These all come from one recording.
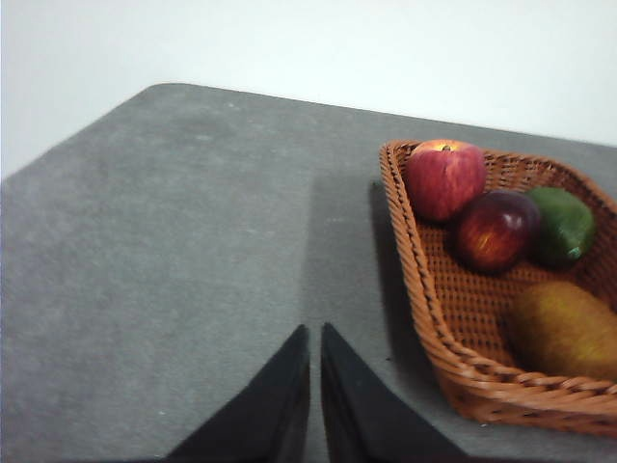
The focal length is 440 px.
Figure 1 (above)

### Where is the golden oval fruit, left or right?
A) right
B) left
A) right

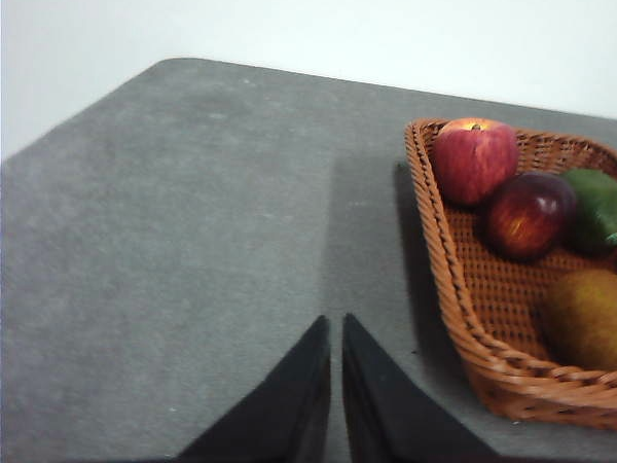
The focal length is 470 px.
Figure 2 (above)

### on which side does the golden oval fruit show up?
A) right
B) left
A) right

